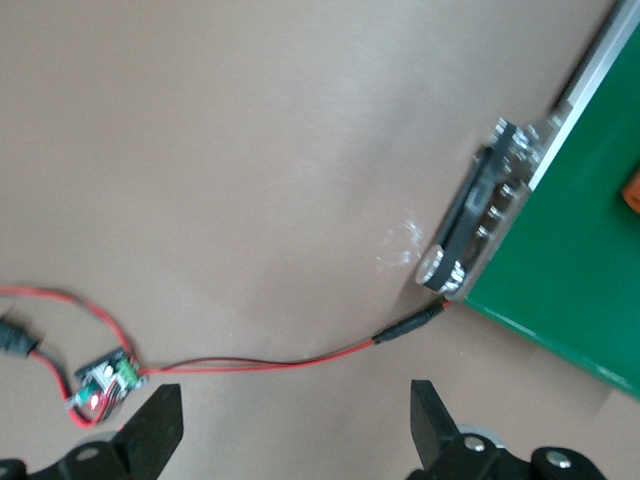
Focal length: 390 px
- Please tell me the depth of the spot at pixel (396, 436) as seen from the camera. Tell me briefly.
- Measured from the camera, the spot at pixel (396, 436) is 12.4 inches away.
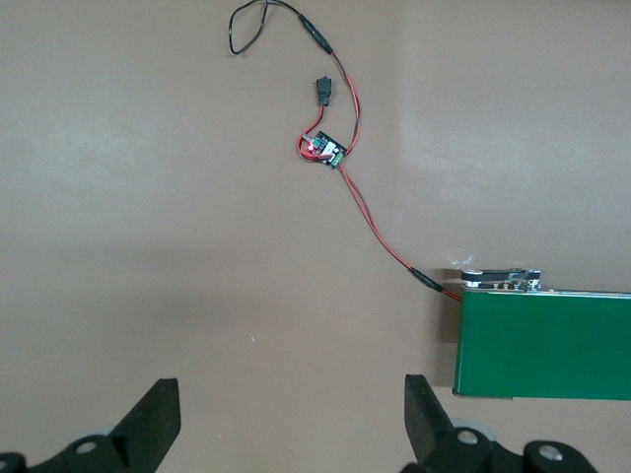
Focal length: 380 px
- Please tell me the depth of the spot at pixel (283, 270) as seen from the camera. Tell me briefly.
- Measured from the camera, the spot at pixel (283, 270) is 22.9 inches away.
